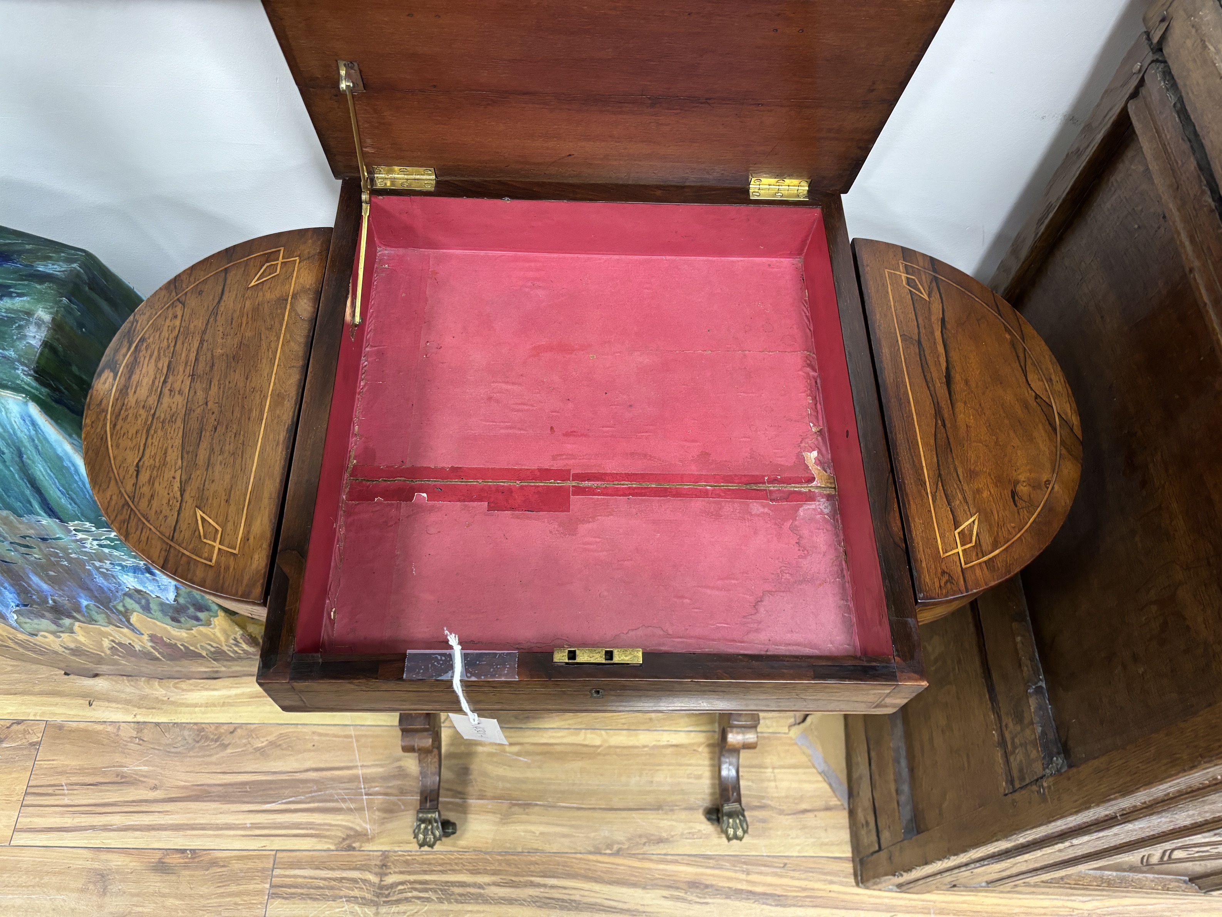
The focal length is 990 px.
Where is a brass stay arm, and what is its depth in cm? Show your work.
Pixel: (351, 87)
Endpoints: (351, 62), (358, 324)
Size in the image = sqrt((358 - 351)^2 + (324 - 62)^2) = 262 px
Actual size ≈ 20.3 cm
Distance = focal length * actual size / size in the image = 990 * 20.3 / 262 = 76.7 cm
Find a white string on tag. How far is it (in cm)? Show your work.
Pixel: (460, 675)
Endpoints: (444, 627), (472, 724)
Size in the image = sqrt((472 - 444)^2 + (724 - 627)^2) = 101 px
Actual size ≈ 6.9 cm
Distance = focal length * actual size / size in the image = 990 * 6.9 / 101 = 67.6 cm
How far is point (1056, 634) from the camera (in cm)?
89.9
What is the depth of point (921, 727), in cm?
104.8
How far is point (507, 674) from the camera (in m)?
0.681
